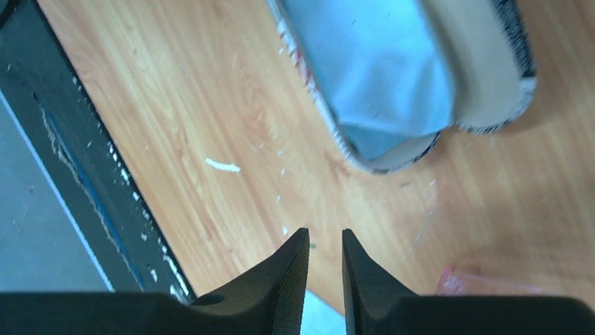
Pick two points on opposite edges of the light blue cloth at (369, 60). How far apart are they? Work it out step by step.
Actual size: about 6.2 cm
Edge pixels: (319, 83), (434, 33)
Size in pixels = sqrt((434 - 319)^2 + (83 - 33)^2) = 125 px
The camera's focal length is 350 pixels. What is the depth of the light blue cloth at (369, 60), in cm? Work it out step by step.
Distance = focal length * actual size / size in pixels = 350 * 6.2 / 125 = 17.4 cm
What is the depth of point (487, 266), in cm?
21.0
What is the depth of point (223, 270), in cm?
31.2
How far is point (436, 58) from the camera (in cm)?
17.0
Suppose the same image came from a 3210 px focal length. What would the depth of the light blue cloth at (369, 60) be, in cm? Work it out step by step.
Distance = focal length * actual size / size in pixels = 3210 * 6.2 / 125 = 159.2 cm
